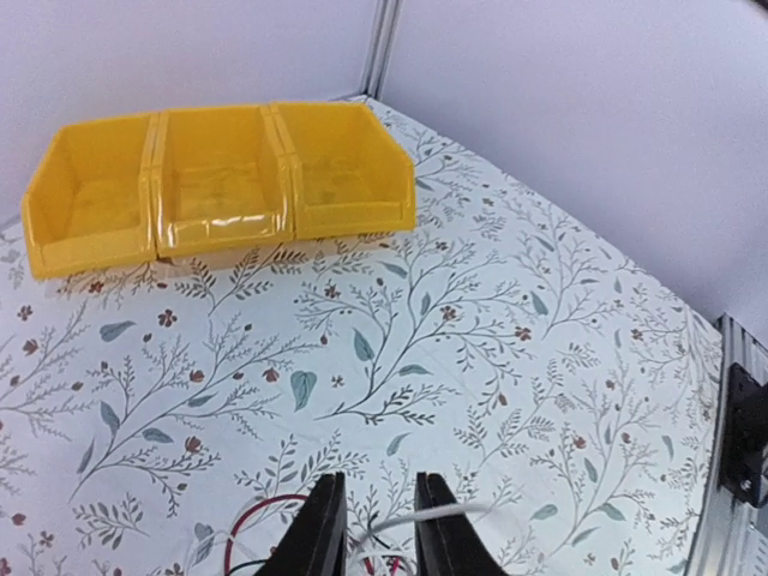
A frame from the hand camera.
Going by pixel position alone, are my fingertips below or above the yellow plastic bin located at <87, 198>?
below

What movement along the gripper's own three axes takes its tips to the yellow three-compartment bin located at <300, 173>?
left 7.0 cm, up 2.6 cm and forward 28.7 cm

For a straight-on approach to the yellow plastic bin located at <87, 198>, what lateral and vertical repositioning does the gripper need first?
left 32.2 cm and up 1.4 cm

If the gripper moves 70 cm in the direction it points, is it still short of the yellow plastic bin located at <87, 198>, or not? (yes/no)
no

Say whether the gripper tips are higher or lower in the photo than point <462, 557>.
higher

